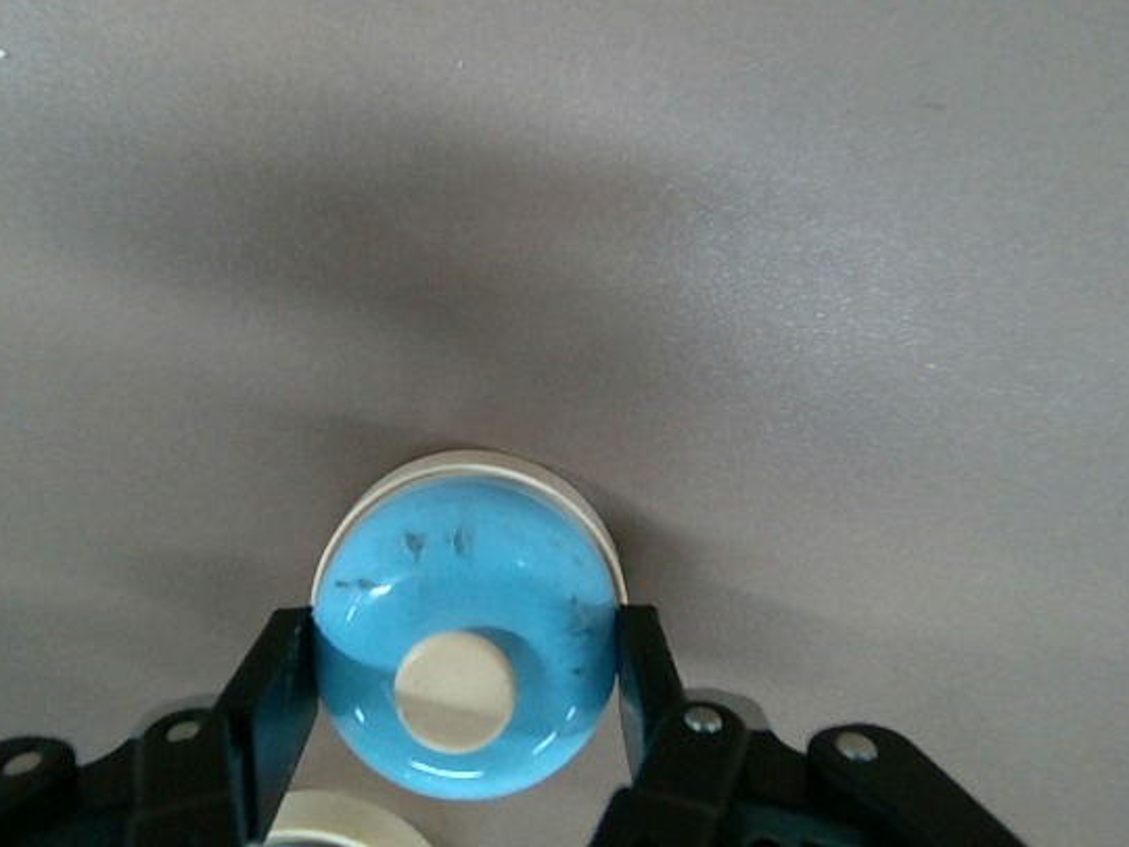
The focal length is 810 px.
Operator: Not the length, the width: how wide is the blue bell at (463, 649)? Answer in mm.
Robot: About 51 millimeters.
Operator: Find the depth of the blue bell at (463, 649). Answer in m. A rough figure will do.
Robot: About 0.13 meters.
